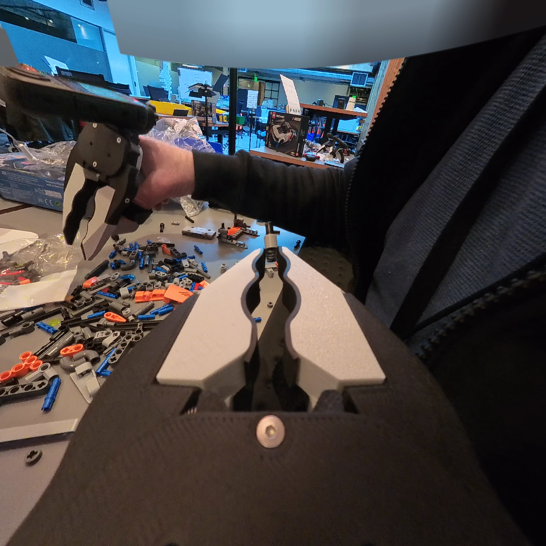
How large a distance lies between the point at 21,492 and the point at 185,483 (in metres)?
0.182

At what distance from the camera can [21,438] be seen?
147mm

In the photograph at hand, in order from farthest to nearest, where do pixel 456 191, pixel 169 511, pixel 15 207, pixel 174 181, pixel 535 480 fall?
1. pixel 15 207
2. pixel 174 181
3. pixel 456 191
4. pixel 535 480
5. pixel 169 511

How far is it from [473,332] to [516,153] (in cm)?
10.5

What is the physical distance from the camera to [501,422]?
0.115 m

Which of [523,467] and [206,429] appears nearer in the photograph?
[206,429]

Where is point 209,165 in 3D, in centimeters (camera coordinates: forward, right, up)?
(31.3, -8.7, 14.7)

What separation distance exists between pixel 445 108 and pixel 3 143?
5.711 metres

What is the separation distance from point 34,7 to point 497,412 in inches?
328.79

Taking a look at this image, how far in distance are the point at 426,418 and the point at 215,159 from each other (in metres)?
0.346

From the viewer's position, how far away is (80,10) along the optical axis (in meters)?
4.975

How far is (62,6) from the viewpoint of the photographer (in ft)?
15.570

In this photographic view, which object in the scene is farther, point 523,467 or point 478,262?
point 478,262

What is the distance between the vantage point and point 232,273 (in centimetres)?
10.6

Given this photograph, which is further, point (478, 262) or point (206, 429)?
point (478, 262)

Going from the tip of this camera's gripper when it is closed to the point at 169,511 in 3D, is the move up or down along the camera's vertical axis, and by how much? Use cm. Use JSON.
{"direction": "down", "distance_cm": 5.6}

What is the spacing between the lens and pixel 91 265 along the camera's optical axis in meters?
0.309

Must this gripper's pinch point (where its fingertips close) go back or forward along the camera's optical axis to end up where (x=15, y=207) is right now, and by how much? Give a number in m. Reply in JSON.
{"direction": "forward", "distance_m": 0.266}

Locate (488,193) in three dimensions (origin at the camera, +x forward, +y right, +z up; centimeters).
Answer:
(14.1, 13.3, 4.9)

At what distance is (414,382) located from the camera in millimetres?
63

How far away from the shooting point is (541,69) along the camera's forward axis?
12.4cm

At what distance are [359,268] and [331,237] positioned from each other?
0.135 metres

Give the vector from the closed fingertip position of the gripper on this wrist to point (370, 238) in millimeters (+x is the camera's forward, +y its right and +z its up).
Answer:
(100, 107, 22)

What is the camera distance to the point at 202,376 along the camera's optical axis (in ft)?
0.210

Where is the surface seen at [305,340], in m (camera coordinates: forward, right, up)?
(0.074, 0.011, -0.022)

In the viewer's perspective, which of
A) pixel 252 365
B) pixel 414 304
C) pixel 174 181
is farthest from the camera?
pixel 174 181

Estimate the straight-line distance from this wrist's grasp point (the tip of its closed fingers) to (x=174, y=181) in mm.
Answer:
222
